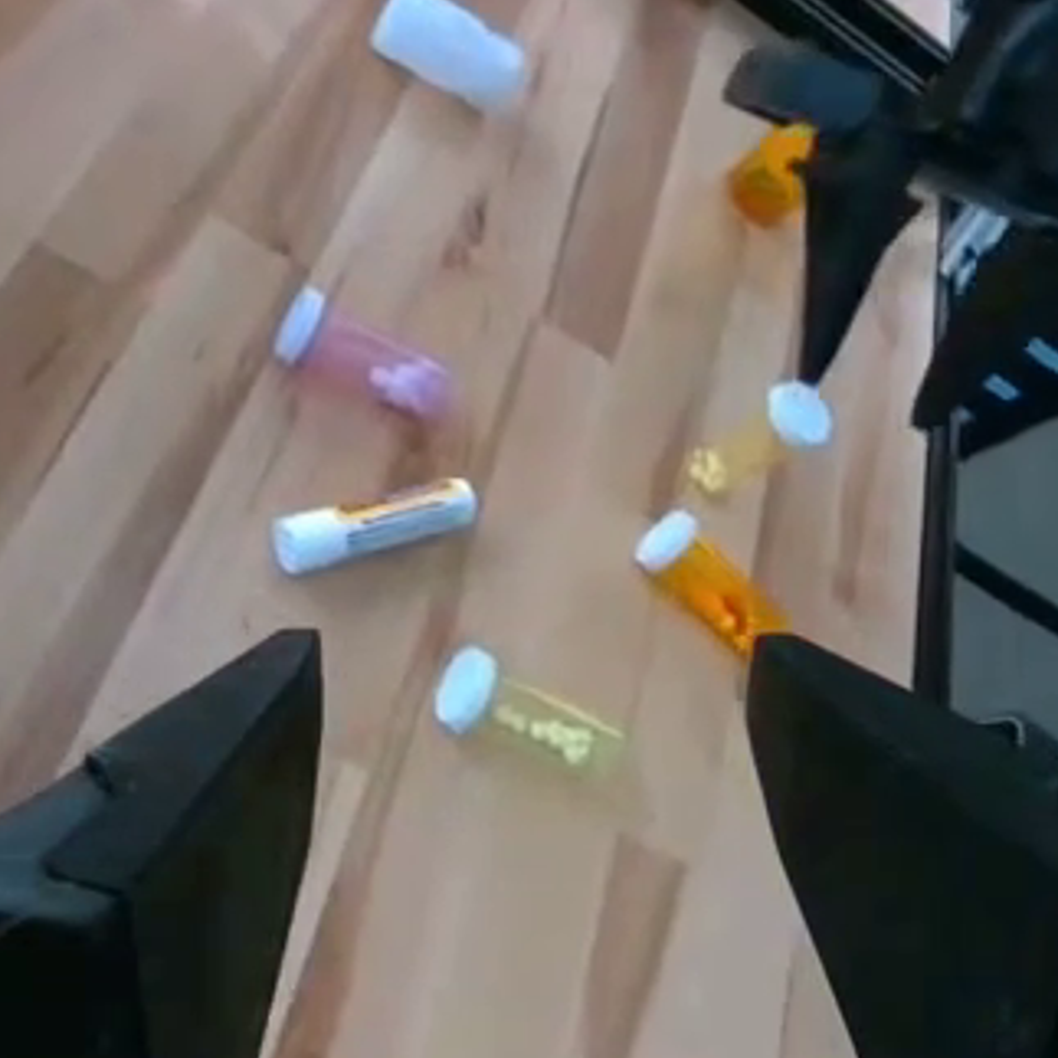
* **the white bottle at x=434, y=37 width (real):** 3.4 centimetres.
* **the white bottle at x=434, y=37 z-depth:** 45.9 centimetres.
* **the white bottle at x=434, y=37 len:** 6.8 centimetres.
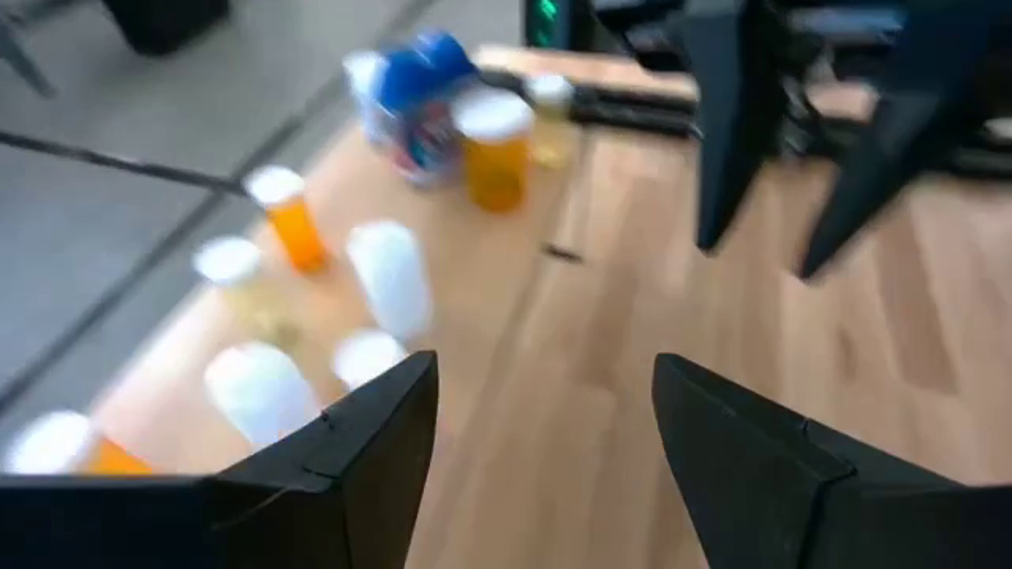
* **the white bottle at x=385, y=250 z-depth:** 25.0 centimetres.
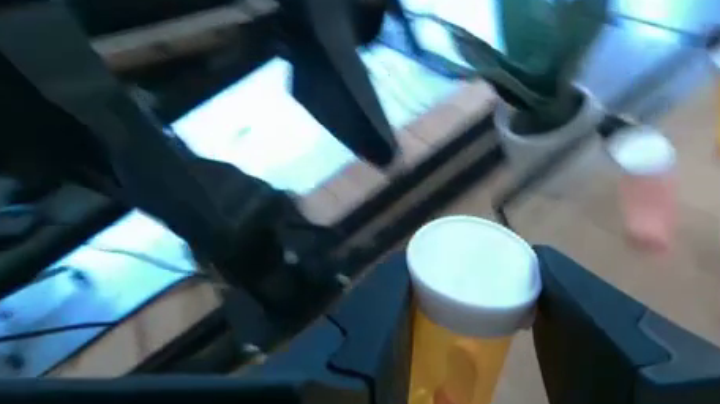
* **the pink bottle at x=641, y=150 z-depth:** 24.1 centimetres.
